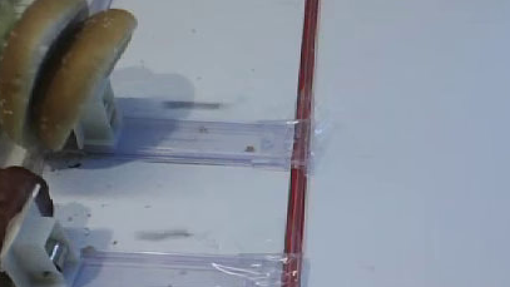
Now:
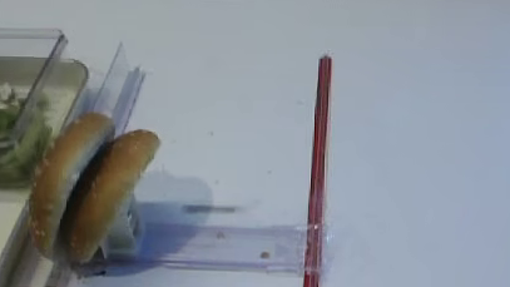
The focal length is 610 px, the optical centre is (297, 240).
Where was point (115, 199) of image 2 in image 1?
[88, 76]
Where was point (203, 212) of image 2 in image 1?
[185, 108]
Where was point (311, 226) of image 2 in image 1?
[299, 121]
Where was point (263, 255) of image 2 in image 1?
[248, 149]
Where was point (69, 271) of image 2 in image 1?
[42, 163]
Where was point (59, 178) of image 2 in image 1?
[27, 50]
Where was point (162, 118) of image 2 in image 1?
[140, 15]
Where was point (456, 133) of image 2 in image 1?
[452, 32]
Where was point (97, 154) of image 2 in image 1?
[67, 29]
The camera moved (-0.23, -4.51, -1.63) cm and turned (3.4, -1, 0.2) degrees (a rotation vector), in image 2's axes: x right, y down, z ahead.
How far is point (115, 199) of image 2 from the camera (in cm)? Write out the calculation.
Match in image 1: (88, 76)
Lens distortion: small
Corrected for the turn = (88, 76) rotated by (-3.4, 1, -0.2) degrees = (102, 116)
Parallax in y = 116 - 199 = -83 px
Pixels from centre = 116 - 240 = -124 px
Depth = (focal length × move down - pixels from centre × move ahead) / parallax = (610 × (-4.51) - (-124) × (-1.63)) / (-83) = (-2751.1 - 202.12) / (-83) = -2953.22 / (-83) = 35.6 cm
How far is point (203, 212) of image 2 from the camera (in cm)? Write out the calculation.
Match in image 1: (185, 108)
Lens distortion: small
Corrected for the turn = (185, 108) rotated by (-3.4, 1, -0.2) degrees = (197, 146)
Parallax in y = 146 - 212 = -66 px
Pixels from centre = 146 - 240 = -94 px
Depth = (focal length × move down - pixels from centre × move ahead) / parallax = (610 × (-4.51) - (-94) × (-1.63)) / (-66) = (-2751.1 - 153.22) / (-66) = -2904.32 / (-66) = 44.0 cm
